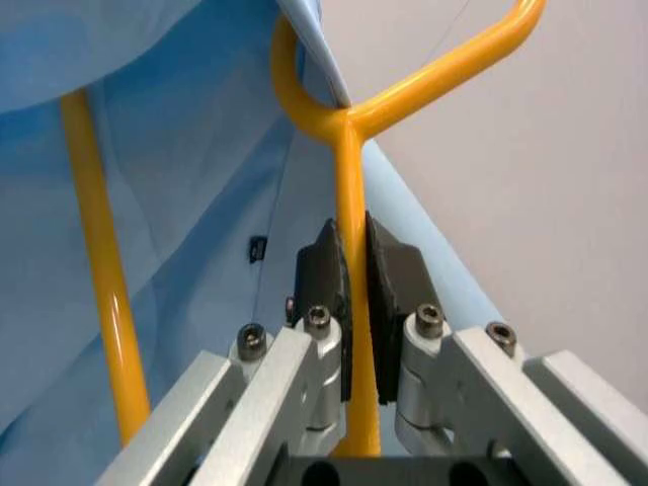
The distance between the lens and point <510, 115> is 51.4 centimeters.
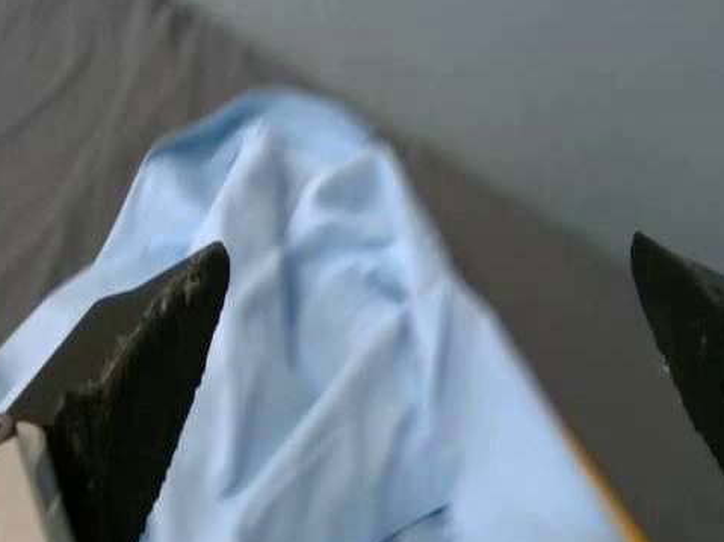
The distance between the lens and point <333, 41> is 59.2 centimeters.
